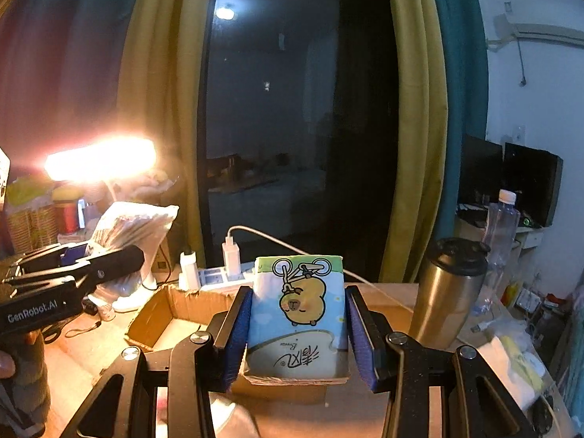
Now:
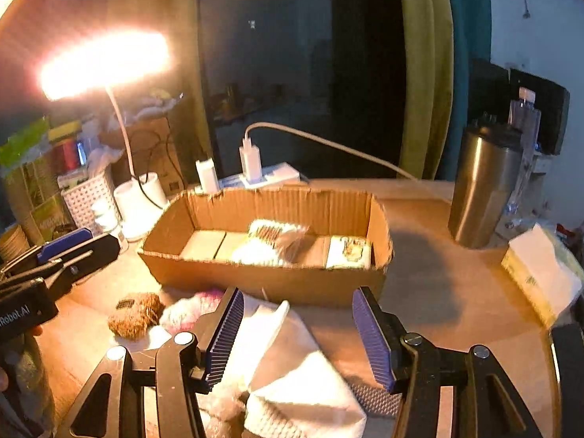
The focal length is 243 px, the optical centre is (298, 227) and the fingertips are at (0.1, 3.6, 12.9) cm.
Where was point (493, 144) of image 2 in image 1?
[452, 273]
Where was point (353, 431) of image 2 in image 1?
out of view
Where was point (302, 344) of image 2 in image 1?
[246, 435]
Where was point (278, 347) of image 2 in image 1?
[227, 432]
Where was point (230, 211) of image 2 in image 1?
[204, 307]
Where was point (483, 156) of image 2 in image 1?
[440, 284]
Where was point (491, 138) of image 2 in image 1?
[450, 267]
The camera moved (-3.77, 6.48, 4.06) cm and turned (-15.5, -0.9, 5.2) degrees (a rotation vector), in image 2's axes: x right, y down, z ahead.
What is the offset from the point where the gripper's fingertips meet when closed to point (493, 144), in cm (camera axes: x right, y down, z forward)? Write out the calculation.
In image 1: (452, 273)
Lens distortion: too large to triangulate
Depth by eye ≈ 19.5 cm
Right of the camera ≈ 22.0 cm
Down from the camera ≈ -9.3 cm
Offset = (right, down, depth) − fingertips = (22.0, -9.3, 19.5) − (0.1, 3.6, 12.9) = (21.9, -12.9, 6.6) cm
If I closed now, would that point be between the fingertips? no
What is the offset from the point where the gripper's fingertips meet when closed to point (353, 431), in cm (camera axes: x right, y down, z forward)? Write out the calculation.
In image 1: out of view, so can't triangulate
Depth by eye ≈ 10.9 cm
Right of the camera ≈ 3.5 cm
Down from the camera ≈ 12.8 cm
Offset = (right, down, depth) − fingertips = (3.5, 12.8, 10.9) − (0.1, 3.6, 12.9) = (3.4, 9.2, -2.0) cm
If I closed now, would that point be between the fingertips? no
